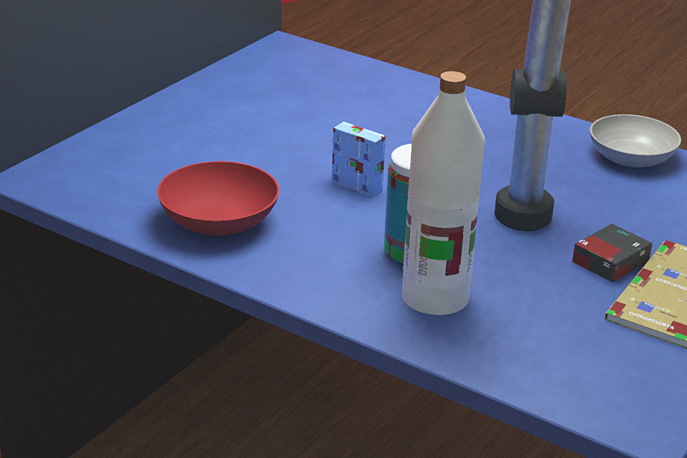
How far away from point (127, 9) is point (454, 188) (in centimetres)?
75.5

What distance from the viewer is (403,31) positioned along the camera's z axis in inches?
159.18

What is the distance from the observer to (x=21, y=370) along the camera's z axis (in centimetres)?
211.3

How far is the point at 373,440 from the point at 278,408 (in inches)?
7.73

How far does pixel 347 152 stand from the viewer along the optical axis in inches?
74.40

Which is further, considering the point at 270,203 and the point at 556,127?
the point at 556,127

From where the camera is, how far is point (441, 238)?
5.208 feet

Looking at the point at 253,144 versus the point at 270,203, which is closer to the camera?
the point at 270,203

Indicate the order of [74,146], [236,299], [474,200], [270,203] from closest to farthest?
[474,200] < [236,299] < [270,203] < [74,146]

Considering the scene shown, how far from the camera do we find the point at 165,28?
2.15 meters

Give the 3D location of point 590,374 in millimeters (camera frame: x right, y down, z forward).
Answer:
(295, 174, 1548)

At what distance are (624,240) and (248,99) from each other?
28.31 inches

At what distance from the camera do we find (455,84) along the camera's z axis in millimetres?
1512

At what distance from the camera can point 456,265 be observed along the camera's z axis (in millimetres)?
1613

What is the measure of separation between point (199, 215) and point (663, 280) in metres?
0.65

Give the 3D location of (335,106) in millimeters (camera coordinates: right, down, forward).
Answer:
(-13, -204, 2159)

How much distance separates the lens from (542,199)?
1840mm
